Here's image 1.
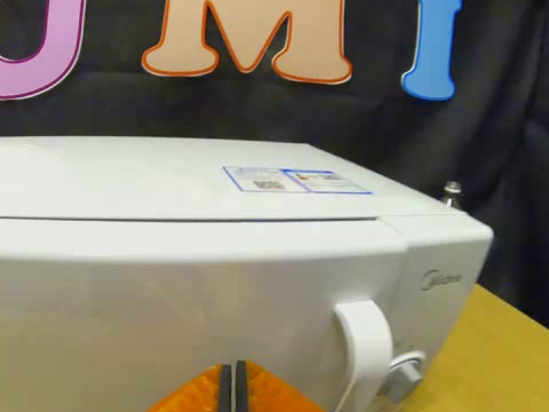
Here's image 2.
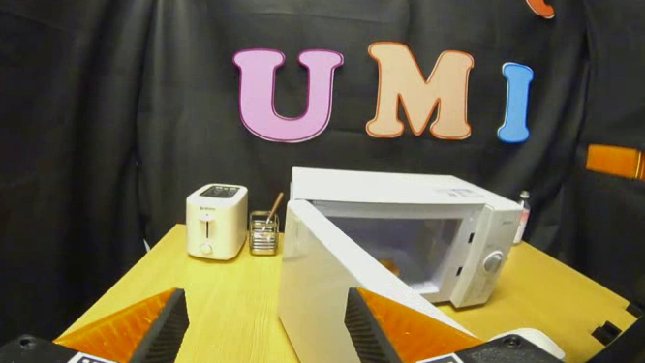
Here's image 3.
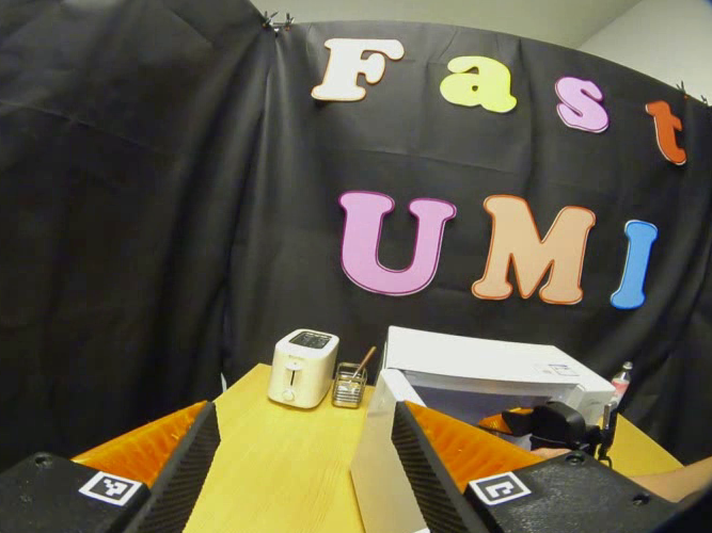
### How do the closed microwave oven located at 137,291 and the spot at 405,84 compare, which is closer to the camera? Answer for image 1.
closed microwave oven located at 137,291

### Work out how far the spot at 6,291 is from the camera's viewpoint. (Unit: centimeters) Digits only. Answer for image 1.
10.9

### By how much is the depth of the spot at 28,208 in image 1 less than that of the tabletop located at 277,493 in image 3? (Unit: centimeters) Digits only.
27.4

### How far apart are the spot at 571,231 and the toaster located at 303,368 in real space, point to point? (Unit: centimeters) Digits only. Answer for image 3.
81.2

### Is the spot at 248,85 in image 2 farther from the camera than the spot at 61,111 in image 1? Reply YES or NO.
YES

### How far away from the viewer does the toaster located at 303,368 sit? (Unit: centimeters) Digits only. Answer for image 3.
68.0

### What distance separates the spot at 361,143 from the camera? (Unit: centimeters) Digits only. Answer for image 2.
88.4

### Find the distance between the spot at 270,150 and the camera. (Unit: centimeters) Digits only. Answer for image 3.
98.1

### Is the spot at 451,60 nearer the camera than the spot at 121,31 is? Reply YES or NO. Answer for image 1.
NO

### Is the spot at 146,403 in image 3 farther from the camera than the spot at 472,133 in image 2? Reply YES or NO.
NO

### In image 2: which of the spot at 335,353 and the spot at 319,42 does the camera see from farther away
spot at 319,42

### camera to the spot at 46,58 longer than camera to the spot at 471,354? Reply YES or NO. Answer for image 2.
YES

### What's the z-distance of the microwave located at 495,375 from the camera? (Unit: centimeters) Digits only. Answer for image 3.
48.4

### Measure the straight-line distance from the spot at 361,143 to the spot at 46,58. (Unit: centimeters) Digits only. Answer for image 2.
84.8

